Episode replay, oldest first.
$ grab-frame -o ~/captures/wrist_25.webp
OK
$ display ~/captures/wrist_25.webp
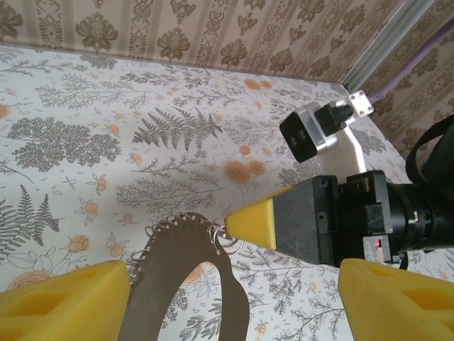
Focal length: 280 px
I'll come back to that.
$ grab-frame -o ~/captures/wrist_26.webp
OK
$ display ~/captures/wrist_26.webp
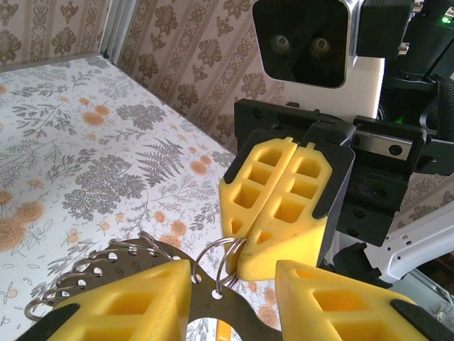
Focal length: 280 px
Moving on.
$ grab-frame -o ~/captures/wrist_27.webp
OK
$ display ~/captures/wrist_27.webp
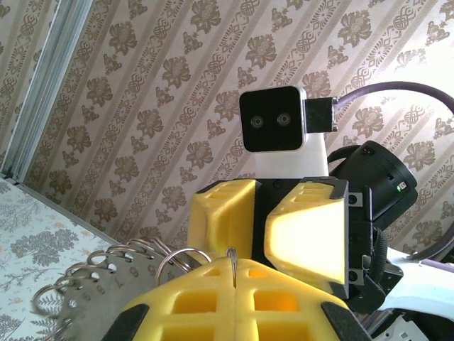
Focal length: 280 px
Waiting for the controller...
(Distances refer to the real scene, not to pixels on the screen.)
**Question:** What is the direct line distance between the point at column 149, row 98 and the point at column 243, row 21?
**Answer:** 10.5 inches

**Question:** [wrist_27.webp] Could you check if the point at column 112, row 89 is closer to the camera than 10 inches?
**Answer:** No

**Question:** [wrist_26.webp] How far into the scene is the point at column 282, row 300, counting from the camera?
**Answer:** 3.3 inches

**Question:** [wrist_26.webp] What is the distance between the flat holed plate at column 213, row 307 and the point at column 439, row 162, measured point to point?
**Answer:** 8.5 inches

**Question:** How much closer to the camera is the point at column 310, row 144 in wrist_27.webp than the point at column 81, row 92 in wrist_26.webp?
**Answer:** 16.1 inches

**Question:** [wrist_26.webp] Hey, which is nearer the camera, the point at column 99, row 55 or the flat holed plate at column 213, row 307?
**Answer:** The flat holed plate at column 213, row 307

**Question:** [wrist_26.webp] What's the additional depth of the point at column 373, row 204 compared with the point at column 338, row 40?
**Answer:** 1.7 inches

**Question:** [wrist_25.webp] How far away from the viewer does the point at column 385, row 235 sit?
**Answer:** 6.9 inches

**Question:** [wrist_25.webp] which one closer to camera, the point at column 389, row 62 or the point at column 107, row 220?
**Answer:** The point at column 107, row 220

